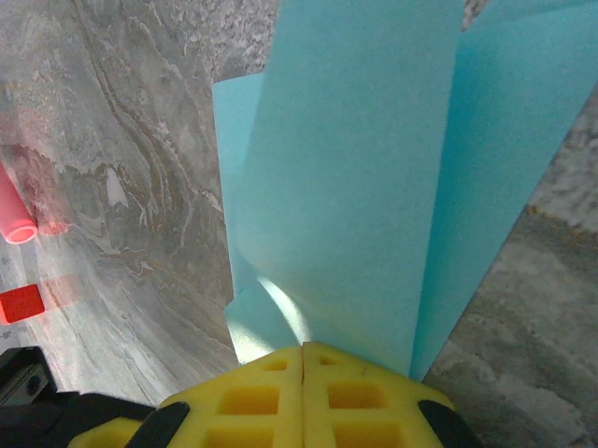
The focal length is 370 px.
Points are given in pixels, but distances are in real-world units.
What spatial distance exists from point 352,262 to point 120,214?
128 millimetres

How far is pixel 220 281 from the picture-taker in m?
0.12

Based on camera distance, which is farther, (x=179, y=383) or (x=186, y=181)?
(x=179, y=383)

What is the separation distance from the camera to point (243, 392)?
0.234 ft

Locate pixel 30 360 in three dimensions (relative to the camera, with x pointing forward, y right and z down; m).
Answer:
(0.125, -0.093, 0.047)

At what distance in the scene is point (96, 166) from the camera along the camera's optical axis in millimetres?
171

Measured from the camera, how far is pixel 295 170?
0.269 ft

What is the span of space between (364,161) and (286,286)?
1.56 inches

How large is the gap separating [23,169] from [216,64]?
270 mm

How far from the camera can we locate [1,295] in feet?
1.10

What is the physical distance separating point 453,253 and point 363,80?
0.114 feet

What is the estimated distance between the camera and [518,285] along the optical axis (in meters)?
0.06

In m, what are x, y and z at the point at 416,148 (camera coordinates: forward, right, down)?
(0.062, 0.020, -0.013)

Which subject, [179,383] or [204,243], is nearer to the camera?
[204,243]

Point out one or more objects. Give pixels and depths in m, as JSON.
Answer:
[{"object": "paper", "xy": [355, 168], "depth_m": 0.071}, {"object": "red block", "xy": [21, 303], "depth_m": 0.343}]

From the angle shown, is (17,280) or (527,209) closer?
(527,209)

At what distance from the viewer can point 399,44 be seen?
6.0 cm

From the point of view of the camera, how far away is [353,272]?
7.7cm
